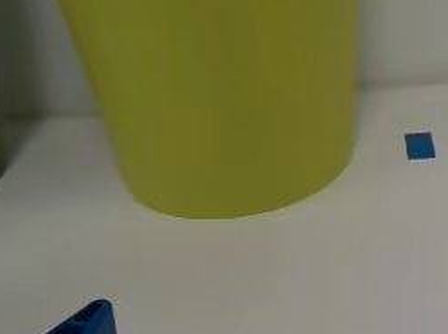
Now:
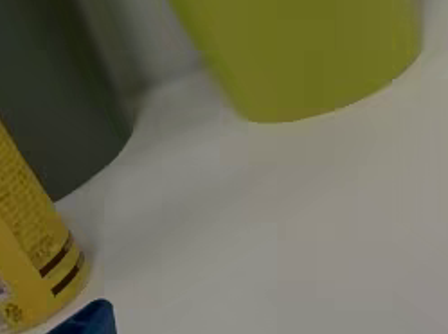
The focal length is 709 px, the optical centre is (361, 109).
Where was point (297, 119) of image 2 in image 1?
[193, 216]
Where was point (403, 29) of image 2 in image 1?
[336, 141]
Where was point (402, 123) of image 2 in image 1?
[309, 258]
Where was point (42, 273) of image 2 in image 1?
out of view
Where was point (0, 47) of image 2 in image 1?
out of view
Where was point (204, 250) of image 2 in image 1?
out of view
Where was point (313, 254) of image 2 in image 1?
out of view
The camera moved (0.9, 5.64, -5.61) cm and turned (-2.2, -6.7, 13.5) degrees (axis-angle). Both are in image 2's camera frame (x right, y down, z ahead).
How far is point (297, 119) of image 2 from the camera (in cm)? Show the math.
Same point in image 1: (193, 216)
Lens distortion: small
With the camera's turn undone = (193, 216) rotated by (2.2, 6.7, -13.5) degrees = (304, 213)
Parallax in y = 213 - 119 = 94 px
Pixels from centre = 213 - 109 = 104 px
Depth = (focal length * move down - pixels from centre * move ahead) / parallax = (709 * 5.64 - 104 * (-5.61)) / 94 = (3998.76 - (-583.44)) / 94 = 4582.2 / 94 = 48.7 cm
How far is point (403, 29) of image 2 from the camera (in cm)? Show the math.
Same point in image 1: (336, 141)
Lens distortion: small
With the camera's turn undone = (336, 141) rotated by (2.2, 6.7, -13.5) degrees = (423, 109)
Parallax in y = 109 - 29 = 80 px
Pixels from centre = 109 - 109 = 0 px
Depth = (focal length * move down - pixels from centre * move ahead) / parallax = (709 * 5.64 - 0 * (-5.61)) / 80 = (3998.76 - 0) / 80 = 3998.76 / 80 = 50.0 cm
